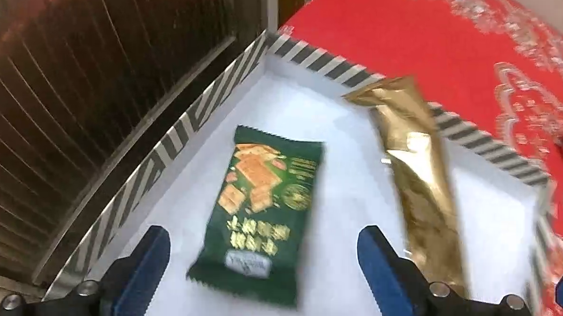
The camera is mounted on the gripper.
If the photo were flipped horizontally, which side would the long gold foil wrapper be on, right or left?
Left
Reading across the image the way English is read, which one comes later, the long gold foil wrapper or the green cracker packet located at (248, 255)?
The long gold foil wrapper
